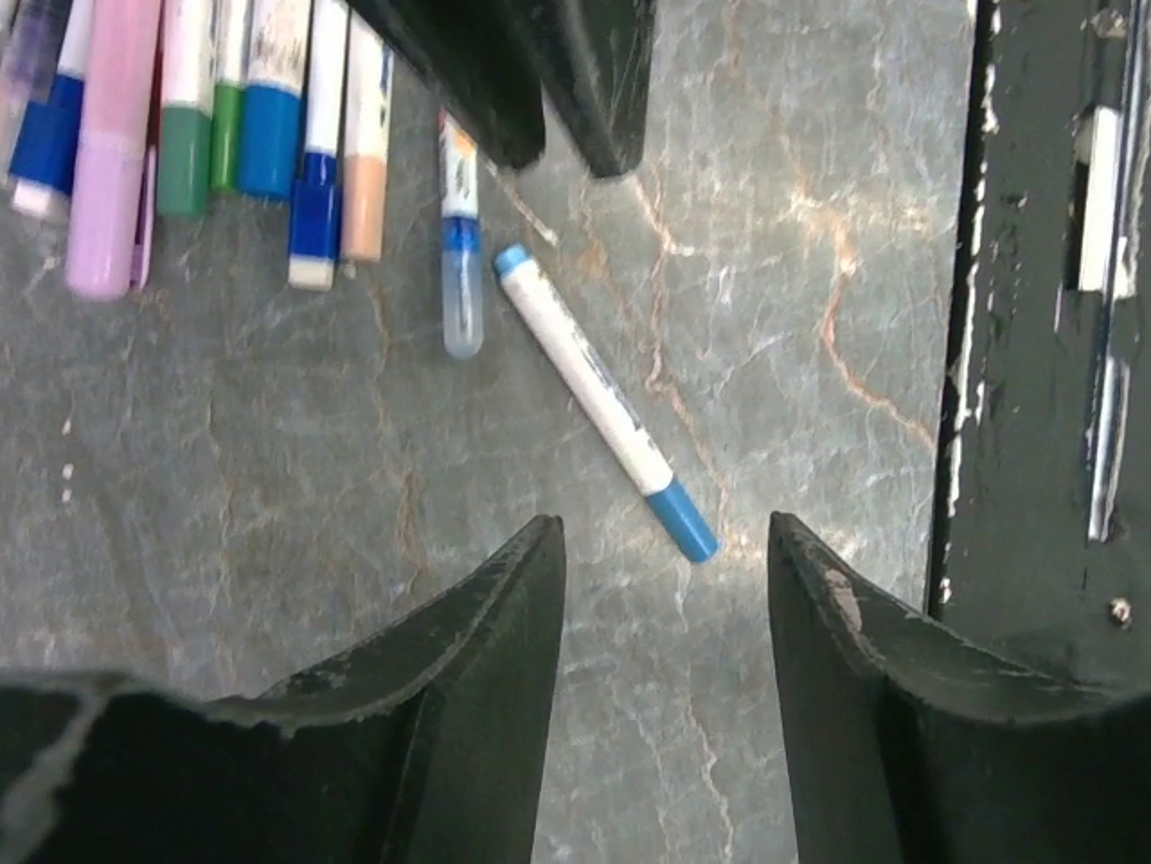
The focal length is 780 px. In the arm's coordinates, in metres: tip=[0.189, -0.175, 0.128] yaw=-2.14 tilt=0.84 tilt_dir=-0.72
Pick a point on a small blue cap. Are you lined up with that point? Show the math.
Small blue cap: pixel (511, 256)
Where the gripper would land, going straight down: (609, 469)
Gap right in the picture ≈ -0.031 m
Gap up in the picture ≈ 0.071 m
Picture right, in the arm's axes = (cos(yaw), sin(yaw)) = (cos(-2.14), sin(-2.14)) = (-0.539, -0.842)
Picture up, in the arm's axes = (-sin(yaw), cos(yaw)) = (0.842, -0.539)
Move = gap right × picture right + gap up × picture up = -0.031 × (-0.539, -0.842) + 0.071 × (0.842, -0.539) = (0.076, -0.012) m
Target = tip + move = (0.189, -0.175) + (0.076, -0.012) = (0.265, -0.187) m
Distance to move = √(0.076² + (-0.012)²) = 0.077 m
Lined up (within 0.02 m)? 0.077 ≥ 0.02, so no
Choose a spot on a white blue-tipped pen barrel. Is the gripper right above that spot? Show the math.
White blue-tipped pen barrel: pixel (463, 207)
Where the gripper would land, going straight down: (609, 469)
Gap right in the picture ≈ -0.046 m
Gap up in the picture ≈ 0.085 m
Picture right, in the arm's axes = (cos(yaw), sin(yaw)) = (cos(-2.14), sin(-2.14)) = (-0.539, -0.842)
Picture up, in the arm's axes = (-sin(yaw), cos(yaw)) = (0.842, -0.539)
Move = gap right × picture right + gap up × picture up = -0.046 × (-0.539, -0.842) + 0.085 × (0.842, -0.539) = (0.096, -0.007) m
Target = tip + move = (0.189, -0.175) + (0.096, -0.007) = (0.285, -0.182) m
Distance to move = √(0.096² + (-0.007)²) = 0.096 m
Lined up (within 0.02 m)? 0.096 ≥ 0.02, so no
